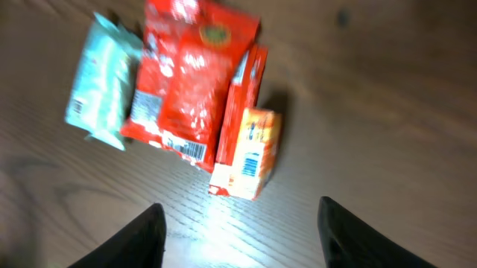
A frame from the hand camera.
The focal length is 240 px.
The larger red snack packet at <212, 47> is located 17.1 centimetres from the end effector's fingertips.
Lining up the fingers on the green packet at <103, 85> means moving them 14.2 centimetres left and 1.1 centimetres up.
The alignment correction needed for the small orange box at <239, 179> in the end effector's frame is 0.2 centimetres right and 4.6 centimetres down.
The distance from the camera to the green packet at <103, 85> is 25.5 centimetres.
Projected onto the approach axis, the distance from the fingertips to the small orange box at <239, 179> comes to 9.4 centimetres.
